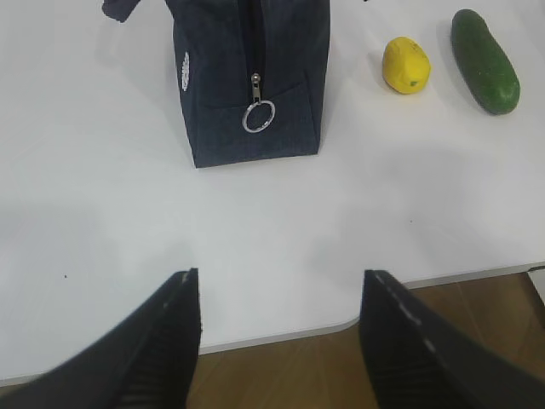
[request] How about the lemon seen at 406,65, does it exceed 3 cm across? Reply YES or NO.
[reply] YES
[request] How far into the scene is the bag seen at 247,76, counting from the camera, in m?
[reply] 0.361 m
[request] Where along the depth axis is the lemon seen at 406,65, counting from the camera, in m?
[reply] 0.466 m
